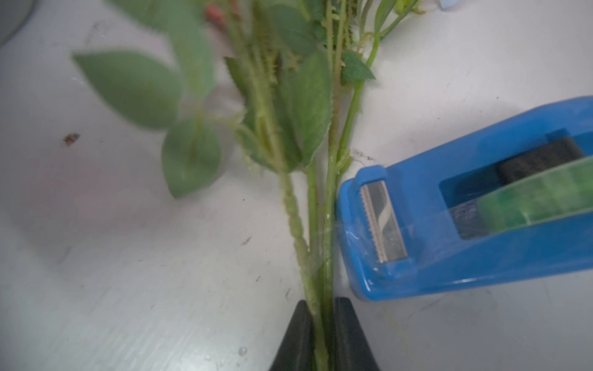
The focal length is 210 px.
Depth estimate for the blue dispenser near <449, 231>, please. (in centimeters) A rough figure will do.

~8 cm.

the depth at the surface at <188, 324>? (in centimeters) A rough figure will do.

~10 cm.

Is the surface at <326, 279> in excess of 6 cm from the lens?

Yes.

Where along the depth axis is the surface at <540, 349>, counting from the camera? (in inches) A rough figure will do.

~4 in.

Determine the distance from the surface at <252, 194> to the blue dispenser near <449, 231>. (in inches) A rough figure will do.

~4 in.

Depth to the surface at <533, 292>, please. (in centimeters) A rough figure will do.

~10 cm.

